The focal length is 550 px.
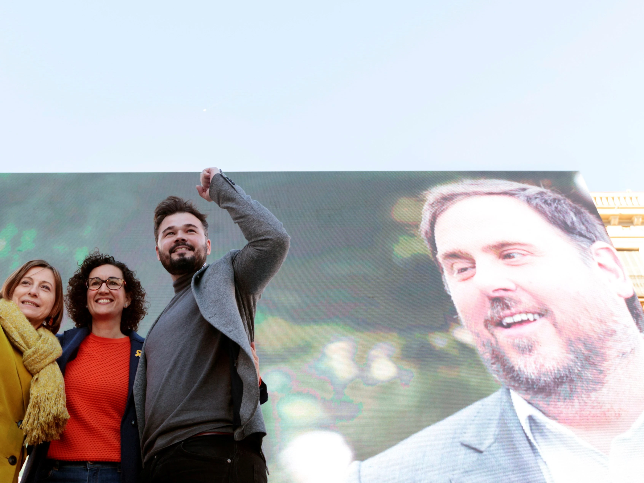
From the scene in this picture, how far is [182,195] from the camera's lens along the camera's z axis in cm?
919

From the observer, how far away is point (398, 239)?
9.43 metres

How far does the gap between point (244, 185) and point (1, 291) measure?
758cm

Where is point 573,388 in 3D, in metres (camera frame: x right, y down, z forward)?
(3.24, 1.90, 7.43)

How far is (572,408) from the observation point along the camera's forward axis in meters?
7.27

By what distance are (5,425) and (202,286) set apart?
2.51ft

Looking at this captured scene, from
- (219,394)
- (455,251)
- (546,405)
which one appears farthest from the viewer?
(455,251)

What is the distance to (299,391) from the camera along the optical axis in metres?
7.77

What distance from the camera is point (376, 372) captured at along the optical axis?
8010 mm

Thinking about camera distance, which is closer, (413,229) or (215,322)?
(215,322)

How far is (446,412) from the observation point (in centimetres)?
771

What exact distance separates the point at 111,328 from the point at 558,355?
22.1 ft

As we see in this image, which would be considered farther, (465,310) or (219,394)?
(465,310)

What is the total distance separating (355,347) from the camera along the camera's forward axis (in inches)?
324

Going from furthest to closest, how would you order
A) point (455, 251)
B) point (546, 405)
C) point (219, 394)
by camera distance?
point (455, 251) → point (546, 405) → point (219, 394)

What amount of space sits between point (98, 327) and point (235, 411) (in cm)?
98

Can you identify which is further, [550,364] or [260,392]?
[550,364]

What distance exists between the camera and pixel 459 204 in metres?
9.52

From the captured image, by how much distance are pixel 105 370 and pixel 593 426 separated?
6809 millimetres

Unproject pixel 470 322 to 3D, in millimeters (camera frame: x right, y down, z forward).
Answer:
(2190, 1198, 8383)

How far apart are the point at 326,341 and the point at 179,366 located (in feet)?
21.6

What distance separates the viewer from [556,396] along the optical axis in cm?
731

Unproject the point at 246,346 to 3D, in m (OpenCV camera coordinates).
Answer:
(-0.23, 0.32, 1.68)
